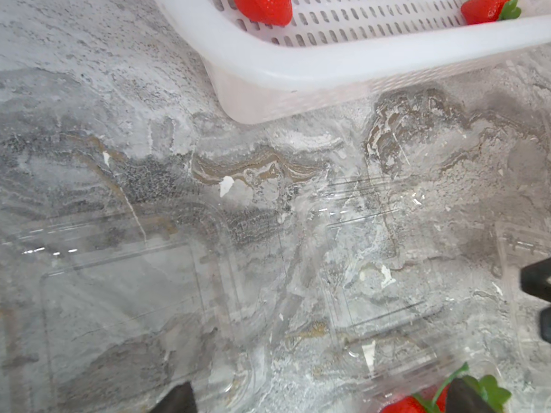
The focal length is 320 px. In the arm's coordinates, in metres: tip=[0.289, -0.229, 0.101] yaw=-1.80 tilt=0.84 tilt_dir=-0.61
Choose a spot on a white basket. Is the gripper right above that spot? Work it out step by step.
White basket: at (379, 47)
Where the gripper would land: (258, 360)
Error right in the picture ≈ 0.023 m
Error up in the picture ≈ 0.119 m
Picture right, in the arm's axes = (cos(yaw), sin(yaw)) = (cos(-1.80), sin(-1.80)) = (-0.227, -0.974)
Picture up, in the arm's axes = (-sin(yaw), cos(yaw)) = (0.974, -0.227)
Move = error right · picture right + error up · picture up = 0.023 · (-0.227, -0.974) + 0.119 · (0.974, -0.227) = (0.111, -0.049) m
New position = tip + move = (0.289, -0.229) + (0.111, -0.049) = (0.400, -0.278) m
Distance to move = √(0.111² + (-0.049)²) = 0.121 m
Lined up (within 0.02 m)? 0.121 ≥ 0.02, so no
